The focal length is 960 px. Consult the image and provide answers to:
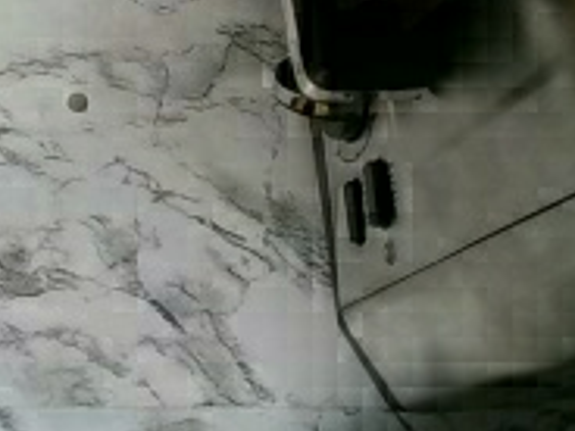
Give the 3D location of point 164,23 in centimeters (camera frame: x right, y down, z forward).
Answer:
(-3.7, -5.8, 28.8)

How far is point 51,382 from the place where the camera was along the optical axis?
9.99 inches

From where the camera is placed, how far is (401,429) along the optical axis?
27.6 cm

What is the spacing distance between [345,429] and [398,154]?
9.3cm

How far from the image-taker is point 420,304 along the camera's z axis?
213 millimetres

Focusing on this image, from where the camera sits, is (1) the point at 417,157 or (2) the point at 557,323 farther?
(1) the point at 417,157

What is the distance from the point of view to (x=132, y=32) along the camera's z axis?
285mm

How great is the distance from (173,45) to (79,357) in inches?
3.81

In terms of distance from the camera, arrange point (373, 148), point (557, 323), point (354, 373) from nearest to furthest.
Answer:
point (557, 323) → point (373, 148) → point (354, 373)

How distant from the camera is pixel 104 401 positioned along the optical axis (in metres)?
0.256

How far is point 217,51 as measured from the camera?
291mm

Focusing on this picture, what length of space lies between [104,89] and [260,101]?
47mm

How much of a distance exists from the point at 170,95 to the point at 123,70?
16 millimetres

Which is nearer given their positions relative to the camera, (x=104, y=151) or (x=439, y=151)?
(x=439, y=151)

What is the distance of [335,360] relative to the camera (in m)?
0.276

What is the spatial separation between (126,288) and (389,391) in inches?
2.99

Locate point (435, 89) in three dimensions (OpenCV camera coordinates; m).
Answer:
(0.030, -0.026, 0.198)

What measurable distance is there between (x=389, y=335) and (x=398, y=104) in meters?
0.056

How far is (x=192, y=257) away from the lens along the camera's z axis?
27.2 cm

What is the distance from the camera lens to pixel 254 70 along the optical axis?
0.292 meters

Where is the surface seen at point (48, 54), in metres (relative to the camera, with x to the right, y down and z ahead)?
(-0.070, -0.047, 0.276)

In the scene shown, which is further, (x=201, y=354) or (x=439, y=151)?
(x=201, y=354)

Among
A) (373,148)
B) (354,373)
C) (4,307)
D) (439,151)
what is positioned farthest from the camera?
(354,373)
